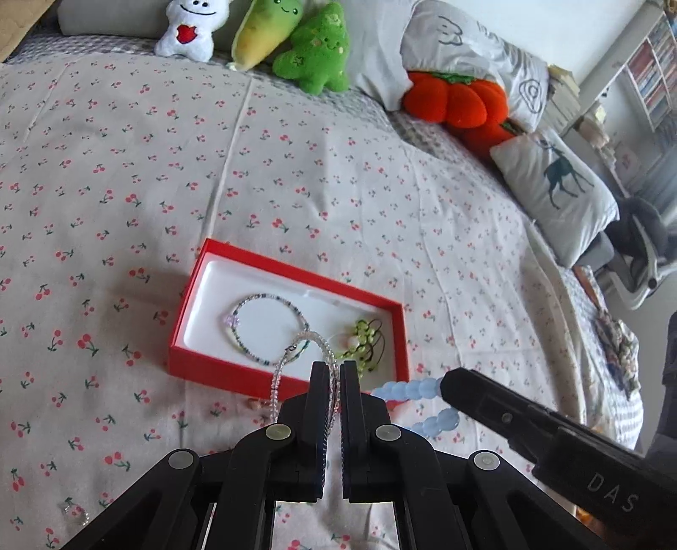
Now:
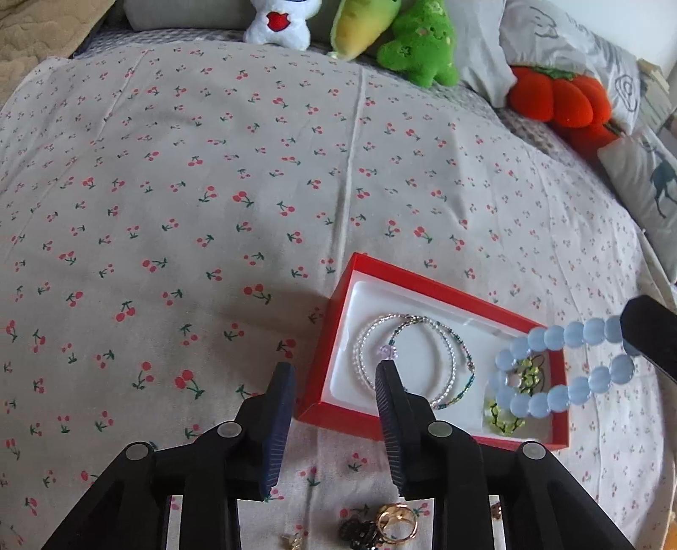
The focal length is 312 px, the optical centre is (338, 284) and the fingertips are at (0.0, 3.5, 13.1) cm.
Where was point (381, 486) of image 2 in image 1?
[240, 431]
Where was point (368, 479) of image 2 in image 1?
[227, 423]
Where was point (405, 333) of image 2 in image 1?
[250, 305]
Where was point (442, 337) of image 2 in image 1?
[283, 308]
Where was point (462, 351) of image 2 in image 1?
[301, 320]
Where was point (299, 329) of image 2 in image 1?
[171, 303]
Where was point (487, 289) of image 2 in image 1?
[339, 270]
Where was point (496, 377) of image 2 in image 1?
[333, 339]
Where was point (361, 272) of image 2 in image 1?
[213, 254]
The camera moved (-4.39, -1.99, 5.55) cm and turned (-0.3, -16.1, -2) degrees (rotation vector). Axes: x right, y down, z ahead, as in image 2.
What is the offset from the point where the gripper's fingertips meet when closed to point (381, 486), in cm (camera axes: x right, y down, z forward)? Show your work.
In image 1: (240, 431)
Lens distortion: too large to triangulate
Depth by eye: about 16.6 cm
Right of the camera: about 2.7 cm
Down from the camera: about 12.8 cm
From the fingertips = (right, down, depth) - fingertips = (2.7, 12.8, 16.6) - (0.0, 3.5, 13.1) = (2.7, 9.3, 3.5) cm
Would the fingertips close on that exact spot? no
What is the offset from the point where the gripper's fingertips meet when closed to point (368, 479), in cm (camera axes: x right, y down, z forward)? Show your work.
In image 1: (227, 423)
Lens distortion: too large to triangulate
Depth by eye: about 16.6 cm
Right of the camera: about 1.9 cm
Down from the camera: about 12.1 cm
From the fingertips = (right, down, depth) - fingertips = (1.9, 12.1, 16.6) - (0.0, 3.5, 13.1) = (1.9, 8.6, 3.5) cm
Would the fingertips close on that exact spot? no
